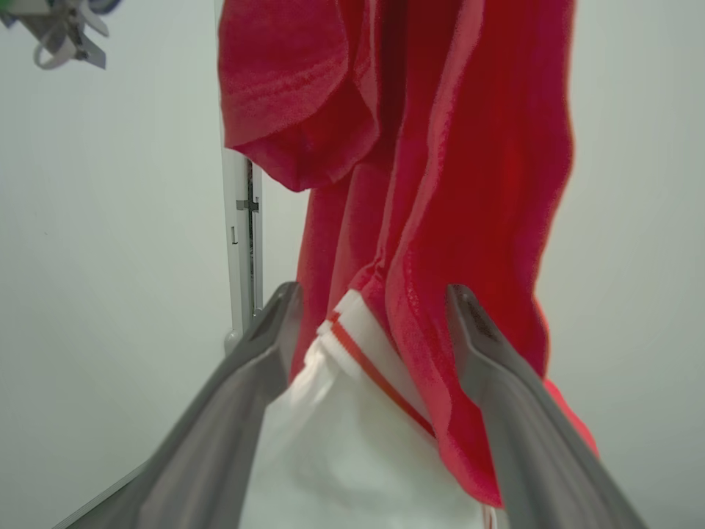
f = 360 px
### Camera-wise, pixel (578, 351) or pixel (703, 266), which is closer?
That's pixel (703, 266).

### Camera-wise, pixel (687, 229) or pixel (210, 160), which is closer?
That's pixel (687, 229).

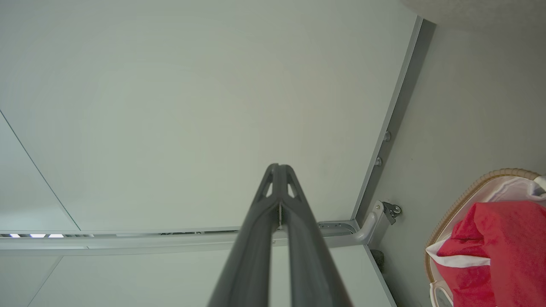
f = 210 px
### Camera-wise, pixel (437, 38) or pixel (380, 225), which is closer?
That's pixel (437, 38).

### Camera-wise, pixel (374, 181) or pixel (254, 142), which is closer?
That's pixel (254, 142).

